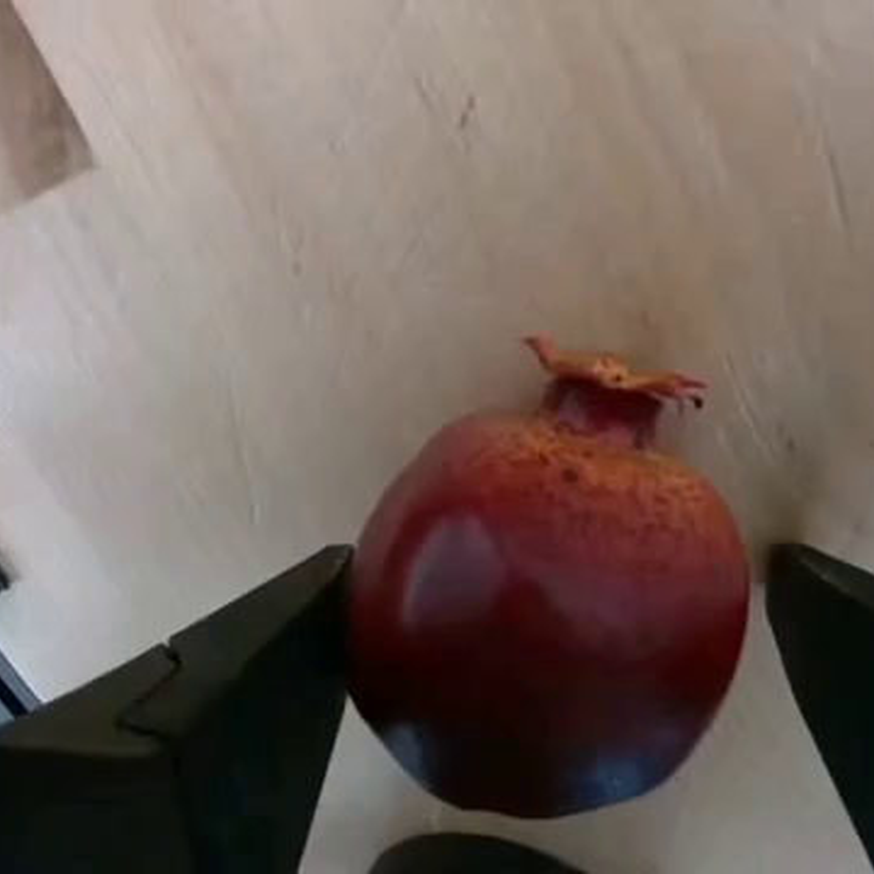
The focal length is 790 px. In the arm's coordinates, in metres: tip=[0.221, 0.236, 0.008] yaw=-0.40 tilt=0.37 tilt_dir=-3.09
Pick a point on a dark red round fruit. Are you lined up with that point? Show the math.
Dark red round fruit: pixel (547, 637)
Going straight down, the gripper lands at: (560, 572)
Error right in the image ≈ 0.005 m
Error up in the image ≈ 0.012 m (as if seen from straight overhead; perspective puts the point's pixel below the landing spot)
Image right, in the arm's axes = (cos(yaw), sin(yaw)) = (cos(-0.40), sin(-0.40)) = (0.921, -0.389)
Image up, in the arm's axes = (-sin(yaw), cos(yaw)) = (0.389, 0.921)
Move = error right × image right + error up × image up = 0.005 × (0.921, -0.389) + 0.012 × (0.389, 0.921) = (0.009, 0.009) m
Target = tip + move = (0.221, 0.236) + (0.009, 0.009) = (0.230, 0.245) m
Length of the move = √(0.009² + 0.009²) = 0.013 m
Lined up (within 0.02 m)? 0.013 < 0.02, so yes
